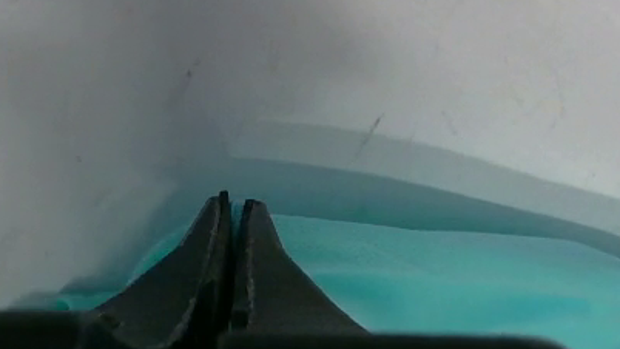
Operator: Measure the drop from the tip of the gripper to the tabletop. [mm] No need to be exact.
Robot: 28 mm
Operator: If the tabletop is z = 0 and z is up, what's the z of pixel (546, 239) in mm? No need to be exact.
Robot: 0 mm
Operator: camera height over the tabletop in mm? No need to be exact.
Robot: 134 mm
